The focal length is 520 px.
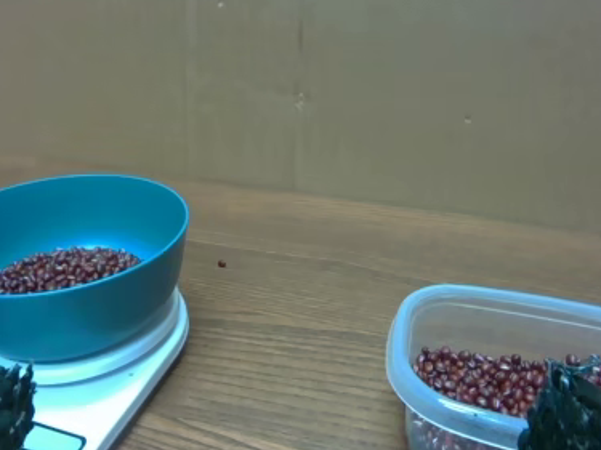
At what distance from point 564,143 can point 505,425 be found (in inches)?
15.98

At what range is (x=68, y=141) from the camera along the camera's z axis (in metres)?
0.714

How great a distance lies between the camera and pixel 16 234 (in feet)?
1.265

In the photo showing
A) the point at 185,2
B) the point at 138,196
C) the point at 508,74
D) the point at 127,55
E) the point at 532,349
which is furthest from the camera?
the point at 127,55

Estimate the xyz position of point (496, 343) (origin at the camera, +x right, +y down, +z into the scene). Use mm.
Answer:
(126, 76, 340)

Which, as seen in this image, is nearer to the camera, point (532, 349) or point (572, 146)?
point (532, 349)

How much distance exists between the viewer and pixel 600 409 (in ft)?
0.260

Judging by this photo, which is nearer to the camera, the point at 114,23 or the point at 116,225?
the point at 116,225

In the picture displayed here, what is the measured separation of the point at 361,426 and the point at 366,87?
380mm

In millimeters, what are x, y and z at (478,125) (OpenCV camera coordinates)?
(194, -109, 568)

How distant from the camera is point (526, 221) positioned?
0.598 meters

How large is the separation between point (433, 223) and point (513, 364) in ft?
0.881

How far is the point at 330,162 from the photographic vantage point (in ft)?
2.060

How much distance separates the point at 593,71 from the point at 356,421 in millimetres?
423

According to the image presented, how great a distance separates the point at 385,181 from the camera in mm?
621

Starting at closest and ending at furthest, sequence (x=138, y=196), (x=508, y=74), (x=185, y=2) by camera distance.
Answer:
1. (x=138, y=196)
2. (x=508, y=74)
3. (x=185, y=2)

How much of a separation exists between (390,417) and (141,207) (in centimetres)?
23.5

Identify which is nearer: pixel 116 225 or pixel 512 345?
pixel 512 345

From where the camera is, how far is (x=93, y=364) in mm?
312

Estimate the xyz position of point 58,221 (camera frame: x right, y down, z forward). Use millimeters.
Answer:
(-191, -3, 404)

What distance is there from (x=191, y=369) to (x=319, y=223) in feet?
0.836

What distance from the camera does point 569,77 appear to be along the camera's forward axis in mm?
526

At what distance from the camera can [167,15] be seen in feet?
1.982
